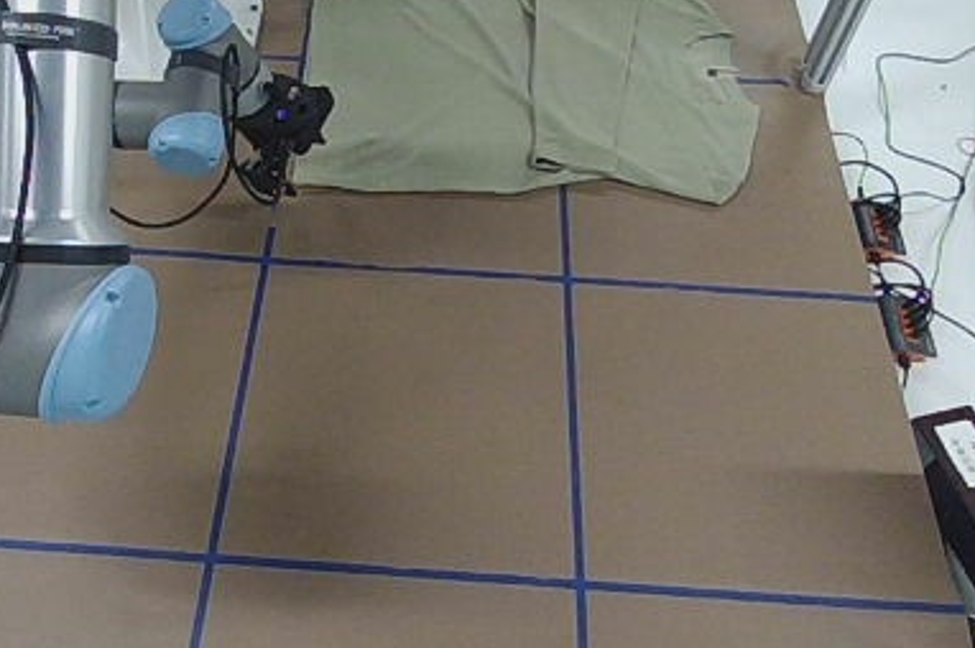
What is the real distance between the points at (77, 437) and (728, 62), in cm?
110.2
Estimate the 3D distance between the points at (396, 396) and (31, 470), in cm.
42.9
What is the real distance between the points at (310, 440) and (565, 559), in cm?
31.7
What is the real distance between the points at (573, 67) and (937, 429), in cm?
71.9
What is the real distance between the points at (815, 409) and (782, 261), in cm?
22.3
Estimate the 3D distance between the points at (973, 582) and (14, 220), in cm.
111.5
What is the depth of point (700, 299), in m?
1.219
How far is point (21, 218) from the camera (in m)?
0.649
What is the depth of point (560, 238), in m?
1.271
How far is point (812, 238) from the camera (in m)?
1.274
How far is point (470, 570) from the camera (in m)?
1.013
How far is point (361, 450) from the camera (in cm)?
109.2
